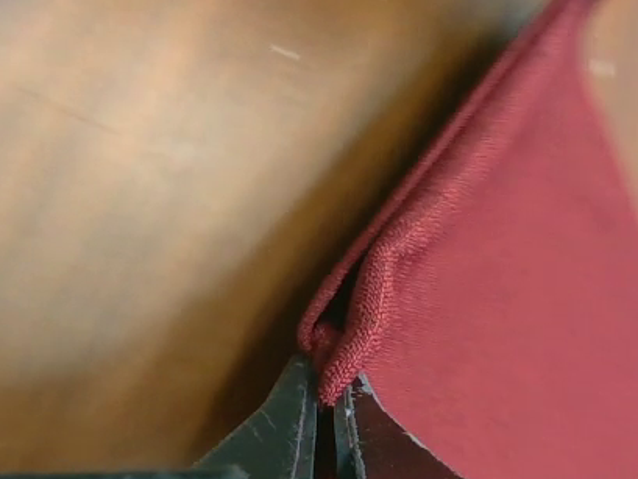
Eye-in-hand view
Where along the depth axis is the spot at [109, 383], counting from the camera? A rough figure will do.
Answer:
0.15m
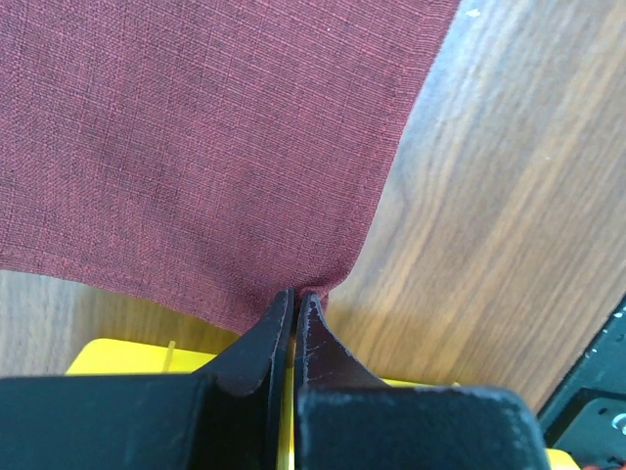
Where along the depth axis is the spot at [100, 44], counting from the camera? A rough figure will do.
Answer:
0.12m
